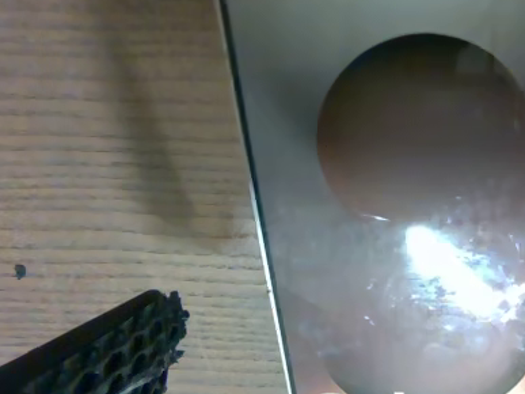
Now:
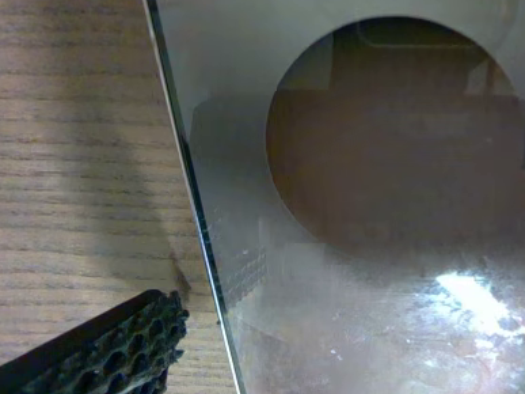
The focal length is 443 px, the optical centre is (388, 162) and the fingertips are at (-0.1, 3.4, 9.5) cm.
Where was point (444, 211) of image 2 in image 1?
[461, 197]
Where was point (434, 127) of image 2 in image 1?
[454, 125]
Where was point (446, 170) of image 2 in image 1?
[464, 162]
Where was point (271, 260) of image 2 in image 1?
[316, 236]
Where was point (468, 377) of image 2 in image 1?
[481, 339]
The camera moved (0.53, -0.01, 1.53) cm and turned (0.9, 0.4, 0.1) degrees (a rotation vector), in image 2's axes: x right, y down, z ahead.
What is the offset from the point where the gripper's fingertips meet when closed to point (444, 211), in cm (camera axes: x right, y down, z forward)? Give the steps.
Same point in image 1: (461, 197)
Lens distortion: small
With the camera's turn undone = (461, 197) rotated by (-0.9, -0.4, -0.1) degrees = (458, 204)
Disparity in x = 458 - 444 = 14 px
Pixels from centre = 458 - 388 = 70 px
Depth = (focal length * move right - pixels from centre * move ahead) / disparity = (443 * 0.53 - 70 * 1.53) / 14 = (234.79 - 107.1) / 14 = 127.69 / 14 = 9.1 cm
Right of the camera = (x - centre x) * depth / focal length = (444 - 388) * 9.1 / 443 = 1.2 cm
Down from the camera = (y - centre y) * depth / focal length = (211 - 162) * 9.1 / 443 = 1.0 cm
From the fingertips = (right, down, depth) - fingertips = (1.2, 1.0, 9.1) - (-0.1, 3.4, 9.5) = (1.3, -2.4, -0.4) cm
Between the fingers? no
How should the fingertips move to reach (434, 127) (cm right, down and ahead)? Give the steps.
Same point in image 1: (454, 125)
Lens distortion: small
With the camera's turn undone = (454, 125) rotated by (-0.9, -0.4, -0.1) degrees = (451, 132)
Disparity in x = 451 - 434 = 17 px
Pixels from centre = 451 - 388 = 63 px
Depth = (focal length * move right - pixels from centre * move ahead) / disparity = (443 * 0.53 - 63 * 1.53) / 17 = (234.79 - 96.39) / 17 = 138.4 / 17 = 8.1 cm
Right of the camera = (x - centre x) * depth / focal length = (434 - 388) * 8.1 / 443 = 0.8 cm
Down from the camera = (y - centre y) * depth / focal length = (127 - 162) * 8.1 / 443 = -0.6 cm
From the fingertips = (right, down, depth) - fingertips = (0.8, -0.6, 8.1) - (-0.1, 3.4, 9.5) = (0.9, -4.0, -1.4) cm
Between the fingers? no
